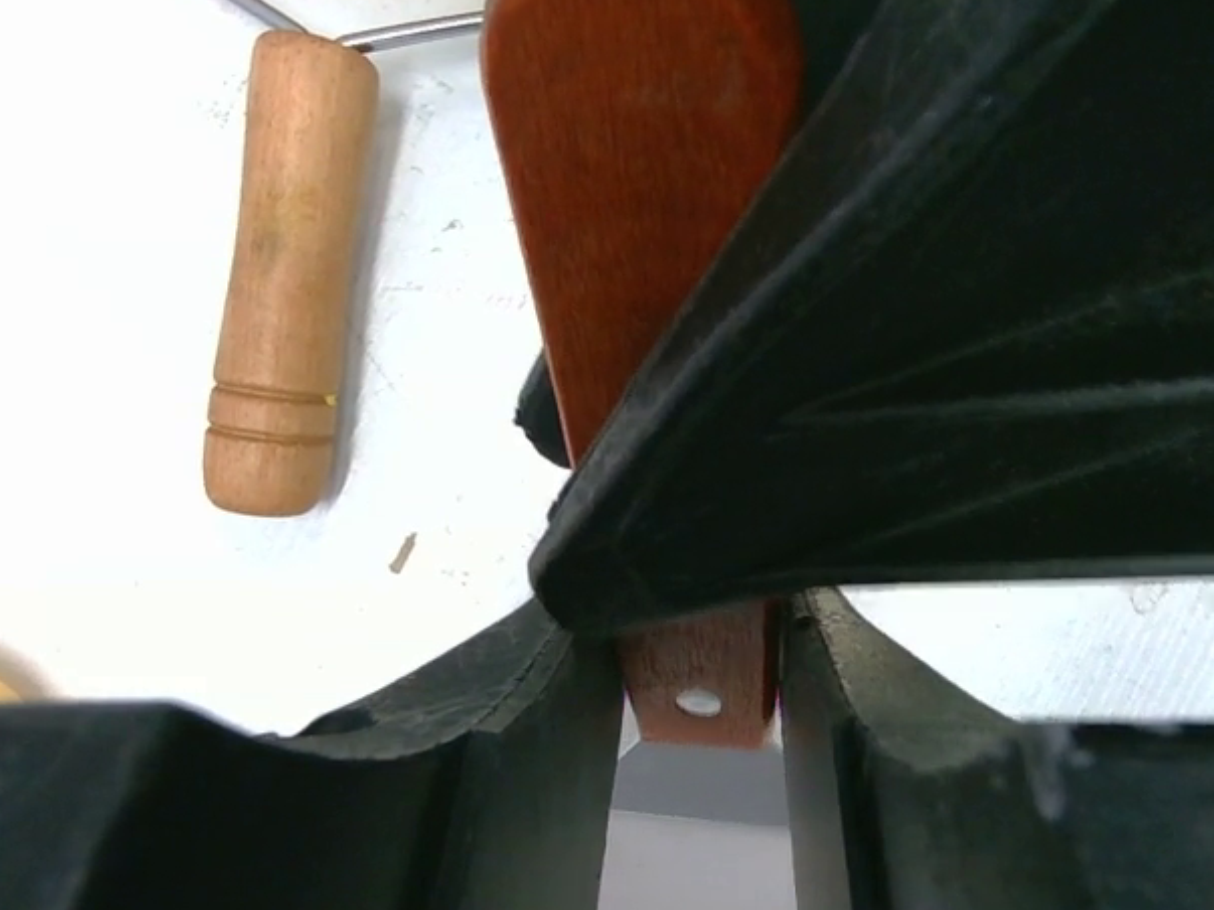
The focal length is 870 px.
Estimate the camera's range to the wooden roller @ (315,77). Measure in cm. 20.3
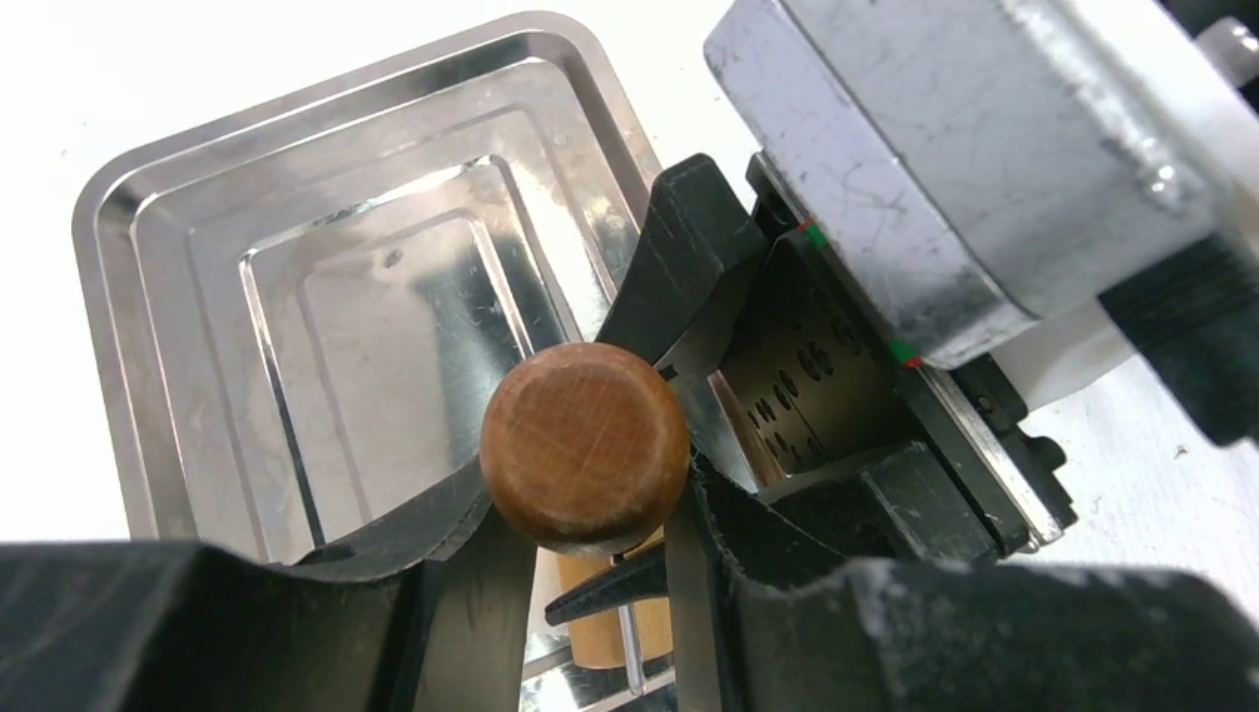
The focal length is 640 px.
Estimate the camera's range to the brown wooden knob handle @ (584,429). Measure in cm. 8.8
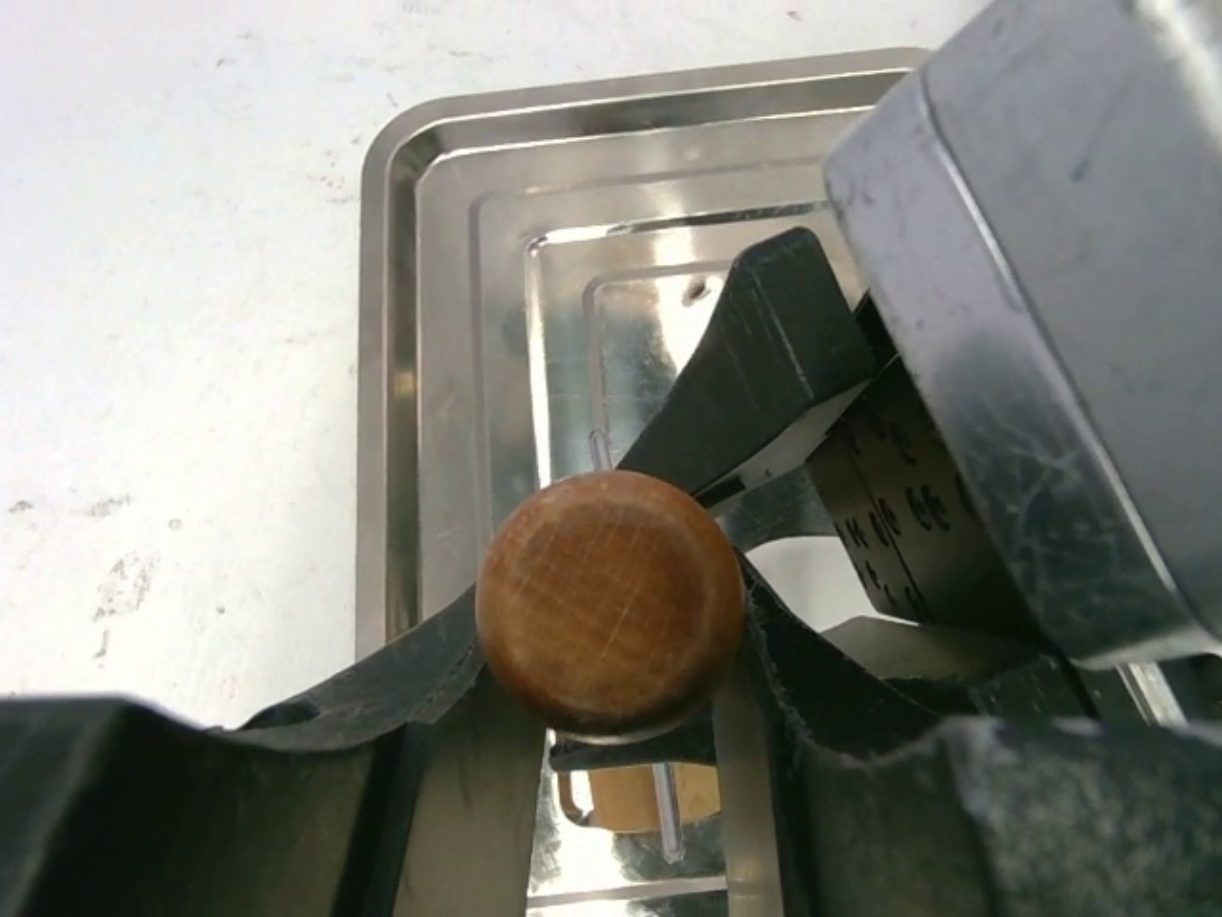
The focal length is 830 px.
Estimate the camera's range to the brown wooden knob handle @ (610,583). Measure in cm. 8.4
